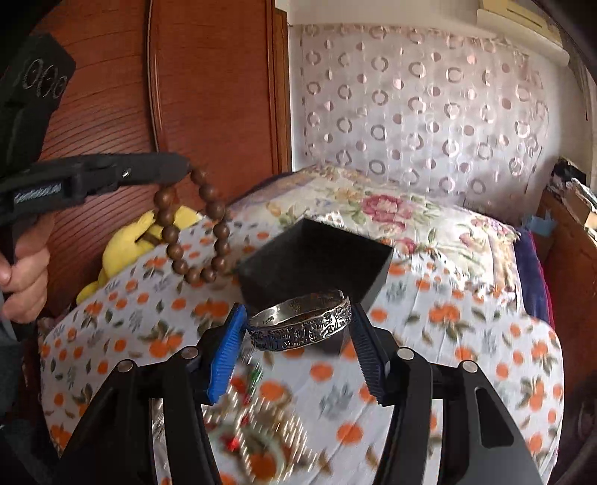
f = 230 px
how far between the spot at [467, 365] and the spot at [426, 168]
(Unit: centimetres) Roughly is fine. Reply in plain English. It's about 204 centimetres.
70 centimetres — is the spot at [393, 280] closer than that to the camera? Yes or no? yes
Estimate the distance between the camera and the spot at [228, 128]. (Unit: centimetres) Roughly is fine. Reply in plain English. Somewhere near 95 centimetres.
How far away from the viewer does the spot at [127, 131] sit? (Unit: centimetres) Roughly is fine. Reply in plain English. About 58 centimetres.
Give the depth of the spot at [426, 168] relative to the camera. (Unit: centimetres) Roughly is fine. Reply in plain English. About 165 centimetres from the camera.
